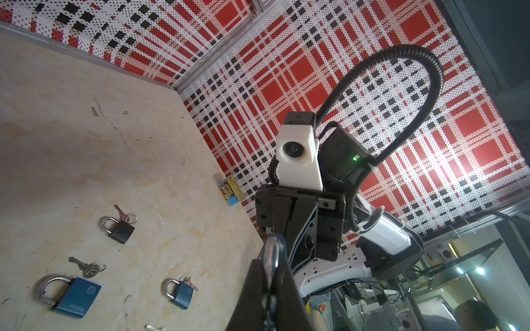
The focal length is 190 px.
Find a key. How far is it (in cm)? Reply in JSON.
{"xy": [91, 269], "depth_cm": 28.6}
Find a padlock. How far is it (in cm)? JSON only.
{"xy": [74, 304], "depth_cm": 24.6}
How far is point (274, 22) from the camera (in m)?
0.724
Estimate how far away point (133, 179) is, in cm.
41.8
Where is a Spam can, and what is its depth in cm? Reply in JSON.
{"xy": [229, 186], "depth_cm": 68.4}
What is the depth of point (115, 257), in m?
0.319
